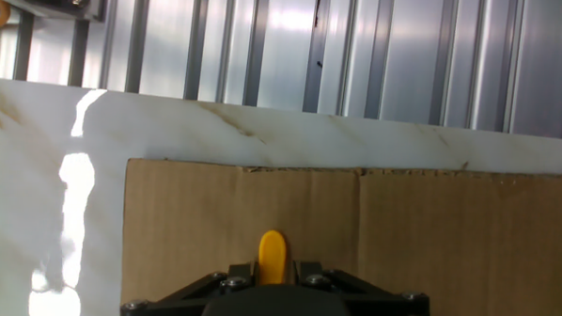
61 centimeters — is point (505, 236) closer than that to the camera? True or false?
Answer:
True.
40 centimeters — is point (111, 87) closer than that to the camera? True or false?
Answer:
True.
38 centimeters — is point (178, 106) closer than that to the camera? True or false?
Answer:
True.
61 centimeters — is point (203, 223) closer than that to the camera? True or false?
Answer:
True.
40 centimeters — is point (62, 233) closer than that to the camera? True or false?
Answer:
True.
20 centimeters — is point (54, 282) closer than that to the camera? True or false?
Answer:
False.
